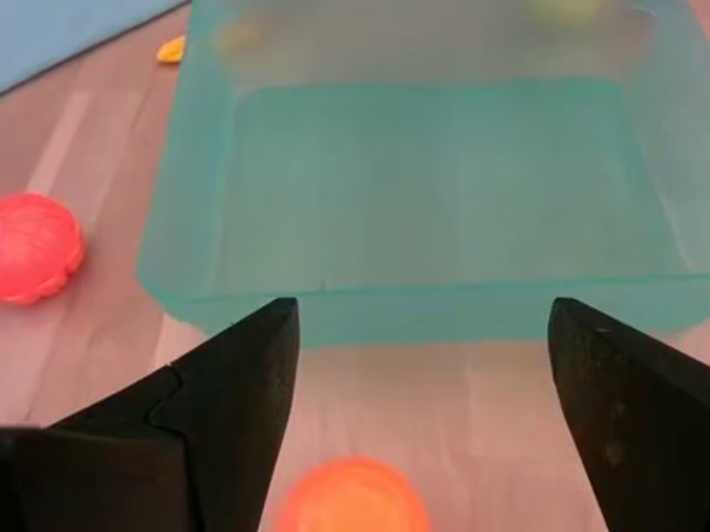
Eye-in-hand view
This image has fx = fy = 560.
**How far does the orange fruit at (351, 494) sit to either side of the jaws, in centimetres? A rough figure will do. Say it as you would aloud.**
Two centimetres to the left

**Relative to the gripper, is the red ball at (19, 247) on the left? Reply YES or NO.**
YES

